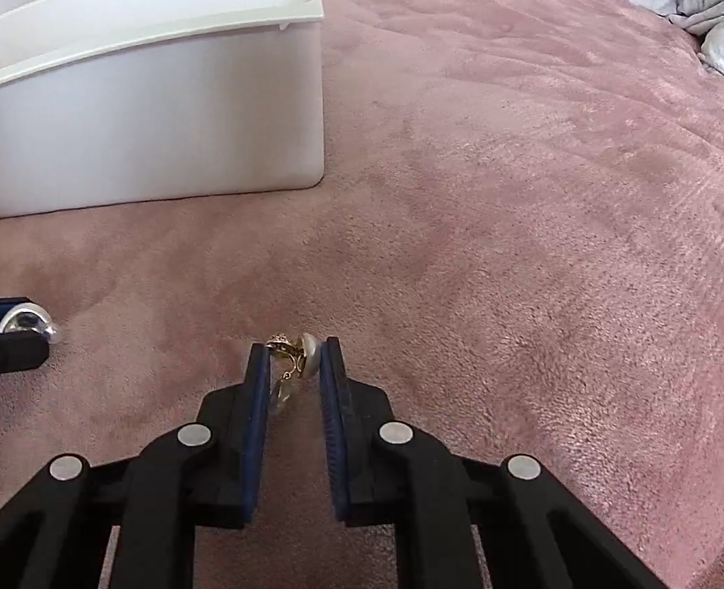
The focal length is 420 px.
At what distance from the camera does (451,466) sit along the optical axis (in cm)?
7.7

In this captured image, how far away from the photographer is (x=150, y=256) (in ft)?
0.545

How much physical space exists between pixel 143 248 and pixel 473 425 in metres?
0.153

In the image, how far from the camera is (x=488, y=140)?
207 mm

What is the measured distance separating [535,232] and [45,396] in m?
0.210

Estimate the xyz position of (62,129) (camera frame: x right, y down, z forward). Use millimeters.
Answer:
(-135, -74, 143)

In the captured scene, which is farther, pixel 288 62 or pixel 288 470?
pixel 288 62

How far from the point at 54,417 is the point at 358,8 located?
1.398 ft

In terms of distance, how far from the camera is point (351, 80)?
0.260 meters

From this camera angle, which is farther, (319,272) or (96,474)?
(319,272)

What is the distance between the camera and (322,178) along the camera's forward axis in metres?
0.198

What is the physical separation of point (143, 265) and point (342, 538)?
13.6cm

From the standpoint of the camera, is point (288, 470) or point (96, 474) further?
point (288, 470)

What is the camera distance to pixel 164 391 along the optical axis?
13.2 centimetres

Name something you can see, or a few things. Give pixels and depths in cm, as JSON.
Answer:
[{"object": "gold pearl earring", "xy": [294, 357], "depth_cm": 12.9}, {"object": "pink bed", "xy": [535, 217], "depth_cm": 17.0}, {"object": "white bin", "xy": [134, 115], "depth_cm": 14.7}]

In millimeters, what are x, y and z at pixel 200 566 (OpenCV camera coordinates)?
(-41, 78, 93)

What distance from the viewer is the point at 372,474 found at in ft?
0.255

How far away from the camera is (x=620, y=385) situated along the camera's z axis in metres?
0.119
